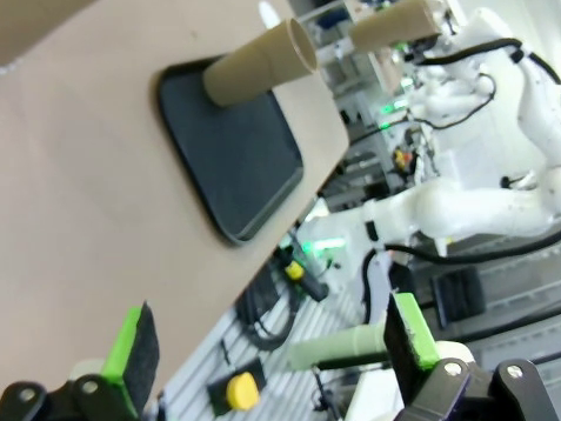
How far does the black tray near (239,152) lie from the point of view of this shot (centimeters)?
approx. 65.9 cm
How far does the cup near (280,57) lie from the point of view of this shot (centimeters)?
approx. 55.3 cm
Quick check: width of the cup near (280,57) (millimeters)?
approx. 69 mm
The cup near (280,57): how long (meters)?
approx. 0.172 m
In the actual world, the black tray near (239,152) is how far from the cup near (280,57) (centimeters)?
approx. 17.1 cm
